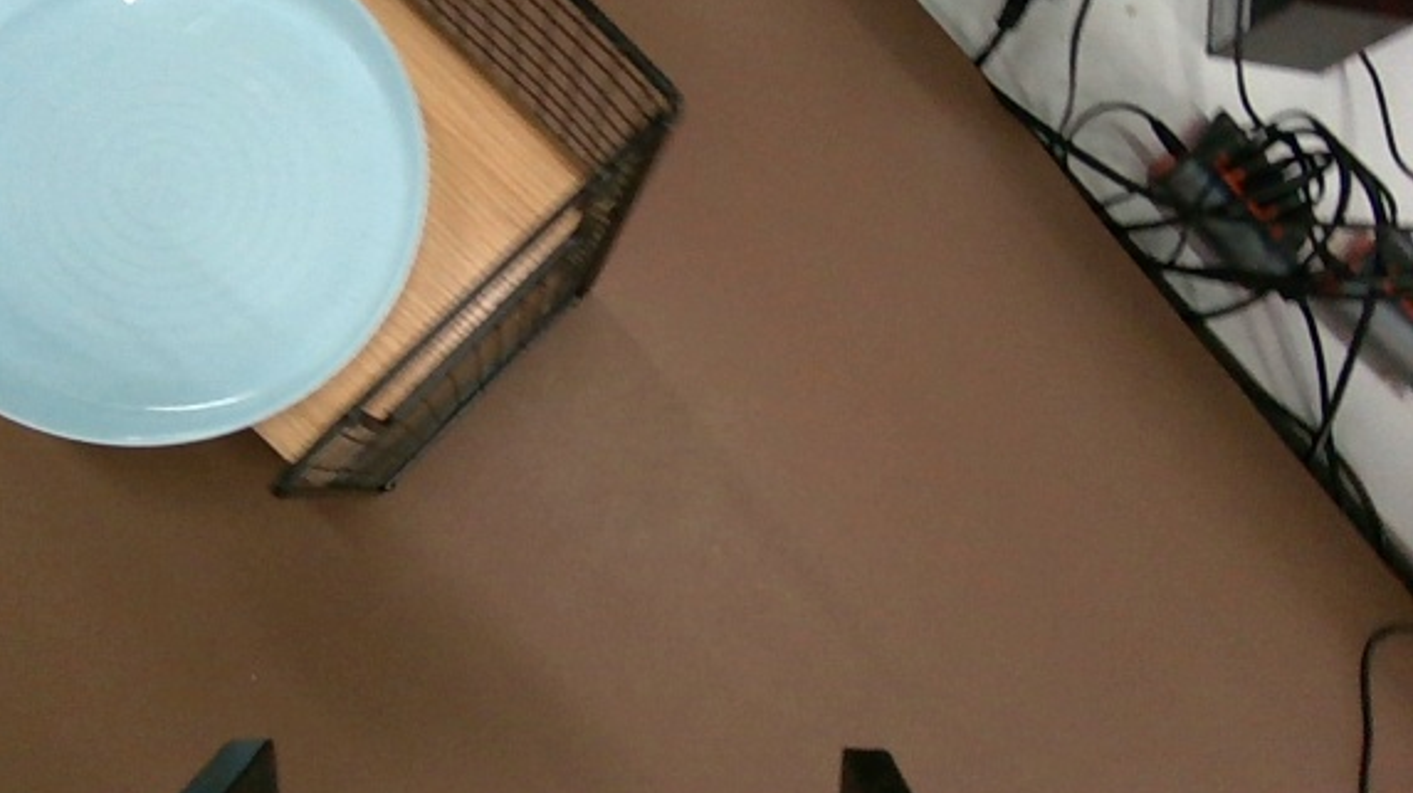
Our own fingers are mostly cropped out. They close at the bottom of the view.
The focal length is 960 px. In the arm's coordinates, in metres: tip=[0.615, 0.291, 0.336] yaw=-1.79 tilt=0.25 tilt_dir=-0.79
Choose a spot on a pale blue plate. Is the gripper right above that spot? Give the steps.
Pale blue plate: at (134, 166)
Spot straight below the gripper: (516, 598)
Error right in the image ~ -0.137 m
Error up in the image ~ 0.166 m
Image right, in the arm's axes = (cos(yaw), sin(yaw)) = (cos(-1.79), sin(-1.79)) = (-0.217, -0.976)
Image up, in the arm's axes = (-sin(yaw), cos(yaw)) = (0.976, -0.217)
Move = error right * image right + error up * image up = -0.137 * (-0.217, -0.976) + 0.166 * (0.976, -0.217) = (0.192, 0.098) m
Target = tip + move = (0.615, 0.291) + (0.192, 0.098) = (0.807, 0.389) m
Length of the move = sqrt(0.192**2 + 0.098**2) = 0.216 m
Lined up (within 0.02 m)? 0.216 >= 0.02, so no
